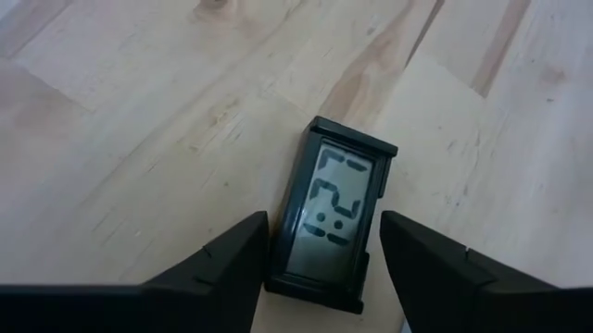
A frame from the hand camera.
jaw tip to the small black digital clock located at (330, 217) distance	4 mm
